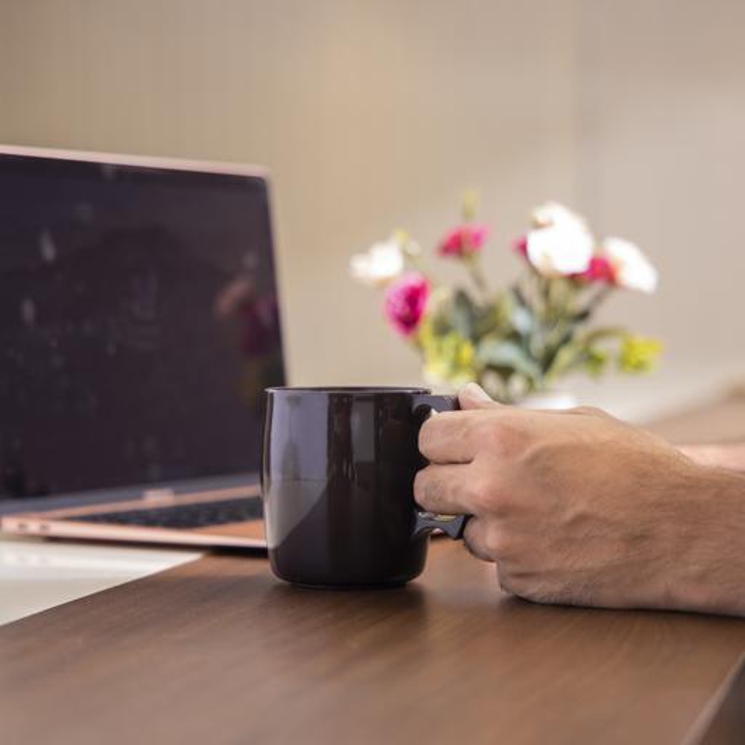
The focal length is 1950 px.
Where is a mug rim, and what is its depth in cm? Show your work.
Location: (349, 389)
Edge pixels: (265, 389), (431, 390)
Size in the image = √((431 - 265)² + (390 - 389)²) = 166 px
Real size ≈ 8.6 cm
Distance from the camera = focal length × real size / size in the image = 1950 × 8.6 / 166 = 101.0 cm
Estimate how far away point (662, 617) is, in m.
0.945
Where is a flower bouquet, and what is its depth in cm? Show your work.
Location: (518, 312)
Edge pixels: (352, 274), (652, 291)
Size in the image = √((652 - 352)² + (291 - 274)²) = 300 px
Real size ≈ 26.0 cm
Distance from the camera = focal length × real size / size in the image = 1950 × 26.0 / 300 = 169.0 cm
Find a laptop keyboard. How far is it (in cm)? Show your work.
Location: (184, 514)
Edge pixels: (66, 518), (262, 510)
Size in the image = √((262 - 66)² + (518 - 510)²) = 196 px
Real size ≈ 12.4 cm
Distance from the camera = focal length × real size / size in the image = 1950 × 12.4 / 196 = 123.4 cm
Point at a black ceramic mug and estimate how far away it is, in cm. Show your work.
Location: (347, 485)
Edge pixels: (344, 389), (351, 585)
Size in the image = √((351 - 344)² + (585 - 389)²) = 196 px
Real size ≈ 10.0 cm
Distance from the camera = focal length × real size / size in the image = 1950 × 10.0 / 196 = 99.5 cm
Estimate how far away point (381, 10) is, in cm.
230.0
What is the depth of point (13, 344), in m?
1.230
